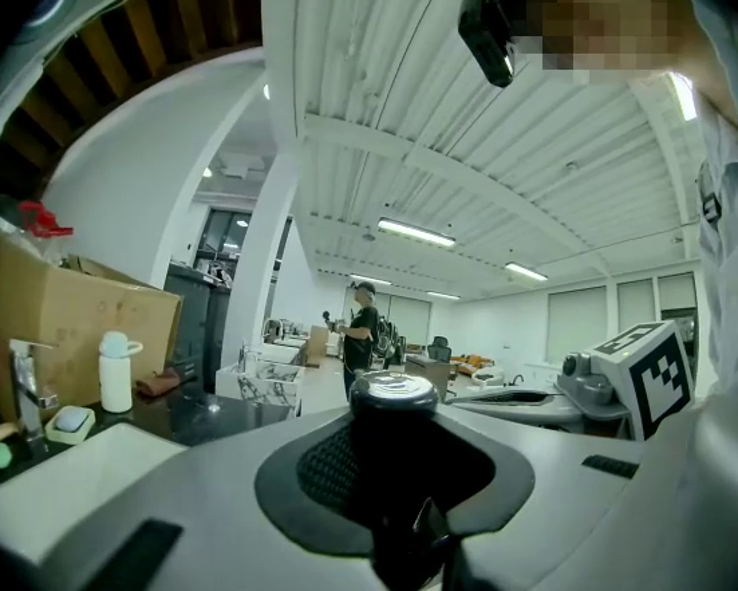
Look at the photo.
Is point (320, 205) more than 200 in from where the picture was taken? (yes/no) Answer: No
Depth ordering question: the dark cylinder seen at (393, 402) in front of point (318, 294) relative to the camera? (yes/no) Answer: Yes
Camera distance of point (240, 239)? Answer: Roughly 619.5 cm
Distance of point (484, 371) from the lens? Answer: Roughly 463.2 cm
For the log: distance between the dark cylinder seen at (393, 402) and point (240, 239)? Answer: Roughly 776.6 cm
